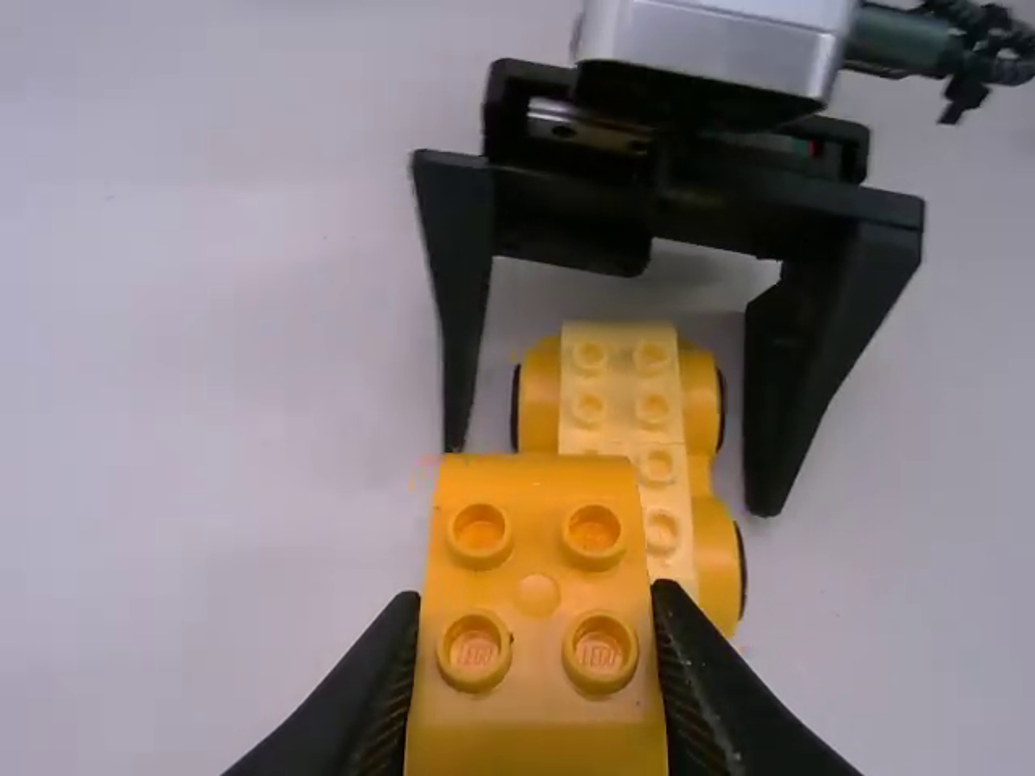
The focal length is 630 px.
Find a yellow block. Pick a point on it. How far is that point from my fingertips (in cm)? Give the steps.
Where the fingertips would meet: pixel (534, 623), depth ≈ 9.5 cm
Yellow block: pixel (537, 670), depth ≈ 8.1 cm
Ahead = object depth − fingertip depth = 8.1 − 9.5 = -1.4 cm
Right of the fingertips ≈ 0.0 cm
Down from the fingertips ≈ 0.1 cm
Straight-line distance = √(ahead² + right² + down²) = √((-1.4)² + 0.0² + 0.1²) = 1.4 cm
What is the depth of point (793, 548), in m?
0.180
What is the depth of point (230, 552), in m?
0.187
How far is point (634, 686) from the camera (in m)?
0.080
